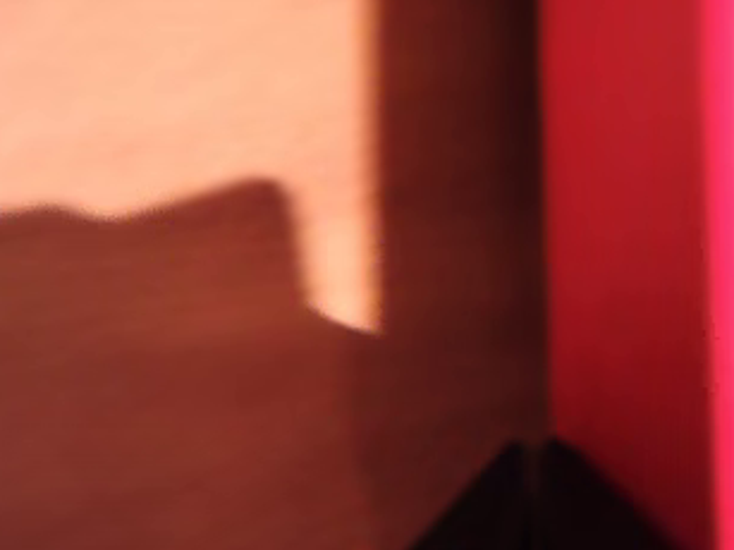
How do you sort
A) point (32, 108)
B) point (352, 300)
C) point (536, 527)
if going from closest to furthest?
point (536, 527) → point (32, 108) → point (352, 300)

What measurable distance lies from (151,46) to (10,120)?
0.070ft

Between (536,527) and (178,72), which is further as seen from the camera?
(178,72)

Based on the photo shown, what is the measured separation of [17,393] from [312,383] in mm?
40

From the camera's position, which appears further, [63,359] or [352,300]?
[352,300]

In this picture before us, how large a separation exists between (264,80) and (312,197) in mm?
18

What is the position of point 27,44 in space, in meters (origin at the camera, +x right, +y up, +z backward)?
(-0.042, 0.029, -0.141)

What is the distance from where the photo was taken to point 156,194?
0.495ft

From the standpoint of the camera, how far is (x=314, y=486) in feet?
0.53

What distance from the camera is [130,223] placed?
0.486 feet

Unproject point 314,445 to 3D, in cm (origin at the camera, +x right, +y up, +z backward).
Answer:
(-0.8, -2.5, -16.2)

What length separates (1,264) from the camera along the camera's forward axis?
139 millimetres

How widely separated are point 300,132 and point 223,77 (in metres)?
0.01

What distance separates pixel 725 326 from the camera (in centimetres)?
9.6

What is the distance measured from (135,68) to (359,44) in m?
0.04

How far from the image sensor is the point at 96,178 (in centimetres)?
14.7

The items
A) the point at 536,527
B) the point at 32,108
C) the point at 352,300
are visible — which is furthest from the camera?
the point at 352,300

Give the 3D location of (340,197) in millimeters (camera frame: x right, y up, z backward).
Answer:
(-4, 12, -164)

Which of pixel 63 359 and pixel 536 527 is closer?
pixel 536 527

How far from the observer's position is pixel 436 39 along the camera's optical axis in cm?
17.1

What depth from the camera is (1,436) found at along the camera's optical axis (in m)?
0.14

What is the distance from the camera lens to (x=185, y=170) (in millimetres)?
153
